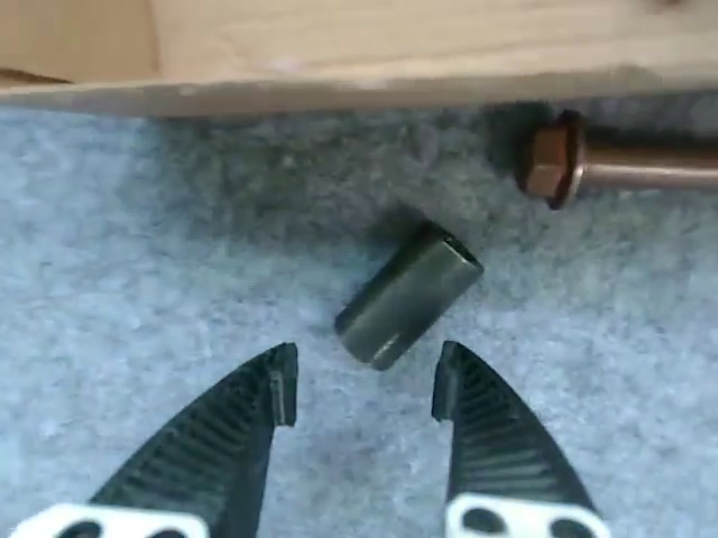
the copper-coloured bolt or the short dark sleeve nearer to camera The copper-coloured bolt.
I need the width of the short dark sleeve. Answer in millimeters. About 21 millimetres.
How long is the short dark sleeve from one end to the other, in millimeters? About 46 millimetres.
